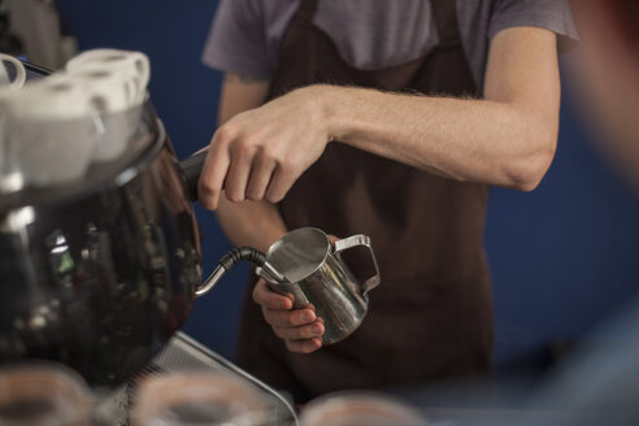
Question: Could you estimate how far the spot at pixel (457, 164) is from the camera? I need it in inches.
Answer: About 48.7in from the camera.

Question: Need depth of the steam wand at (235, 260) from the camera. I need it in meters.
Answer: It's 0.982m away.

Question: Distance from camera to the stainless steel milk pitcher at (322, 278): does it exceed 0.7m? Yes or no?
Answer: Yes.

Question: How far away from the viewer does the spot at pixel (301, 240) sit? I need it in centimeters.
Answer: I'd say 105.2cm.

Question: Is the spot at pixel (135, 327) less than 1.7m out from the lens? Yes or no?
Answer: Yes.

